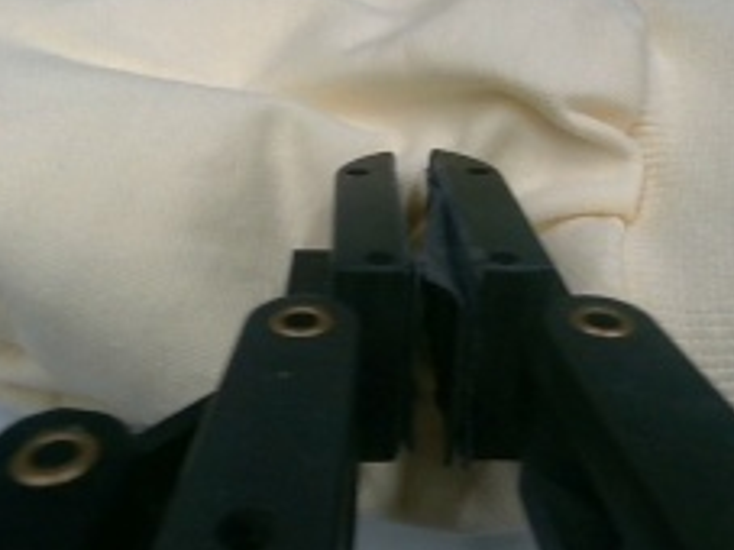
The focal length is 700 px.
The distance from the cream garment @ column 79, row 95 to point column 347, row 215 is 0.044 meters.
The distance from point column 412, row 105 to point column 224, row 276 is 0.038 meters.
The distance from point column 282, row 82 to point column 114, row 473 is 0.072 meters.
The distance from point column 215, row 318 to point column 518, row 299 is 0.040 meters.
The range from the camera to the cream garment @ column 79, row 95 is 0.098 meters.
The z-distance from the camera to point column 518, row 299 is 0.077 meters.
